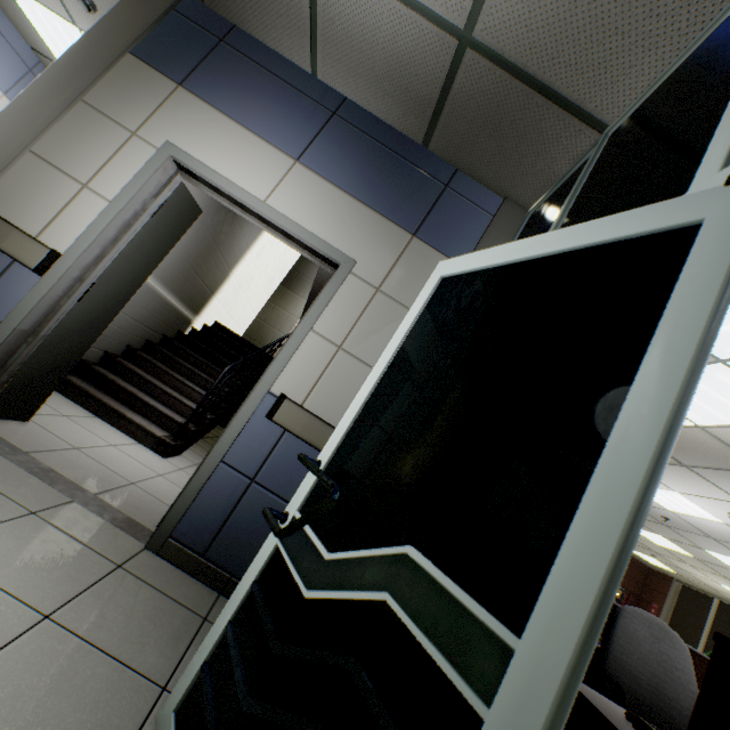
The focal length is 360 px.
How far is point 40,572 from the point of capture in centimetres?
150

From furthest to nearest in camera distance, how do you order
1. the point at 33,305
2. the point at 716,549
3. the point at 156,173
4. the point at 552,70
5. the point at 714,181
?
the point at 716,549 > the point at 156,173 > the point at 33,305 > the point at 552,70 > the point at 714,181

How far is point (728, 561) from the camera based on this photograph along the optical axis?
7.79m

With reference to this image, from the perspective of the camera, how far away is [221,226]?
514 cm

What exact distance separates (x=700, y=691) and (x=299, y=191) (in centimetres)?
306

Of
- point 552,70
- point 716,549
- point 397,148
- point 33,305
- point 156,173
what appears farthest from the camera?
point 716,549

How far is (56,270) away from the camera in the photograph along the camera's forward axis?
227 cm

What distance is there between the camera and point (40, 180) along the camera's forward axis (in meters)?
2.39

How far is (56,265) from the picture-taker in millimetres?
2279

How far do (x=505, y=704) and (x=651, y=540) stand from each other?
12.7 metres

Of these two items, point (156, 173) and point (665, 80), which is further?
point (156, 173)

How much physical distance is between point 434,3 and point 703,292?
2219 millimetres

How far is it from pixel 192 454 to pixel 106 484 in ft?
6.76

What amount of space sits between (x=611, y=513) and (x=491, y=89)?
2484mm

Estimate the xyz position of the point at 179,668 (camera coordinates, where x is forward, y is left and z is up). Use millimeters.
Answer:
(1457, 740, -1213)

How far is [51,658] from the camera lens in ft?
3.93

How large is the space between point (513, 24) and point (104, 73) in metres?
2.69

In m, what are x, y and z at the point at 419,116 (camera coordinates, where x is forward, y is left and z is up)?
(2.60, -0.39, 1.77)

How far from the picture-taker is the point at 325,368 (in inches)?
95.2

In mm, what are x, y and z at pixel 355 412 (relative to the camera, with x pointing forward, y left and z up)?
(1407, 37, -182)

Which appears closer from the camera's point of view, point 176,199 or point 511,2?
point 511,2

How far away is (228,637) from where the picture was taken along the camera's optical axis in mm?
1177

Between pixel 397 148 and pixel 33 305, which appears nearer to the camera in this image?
pixel 33 305
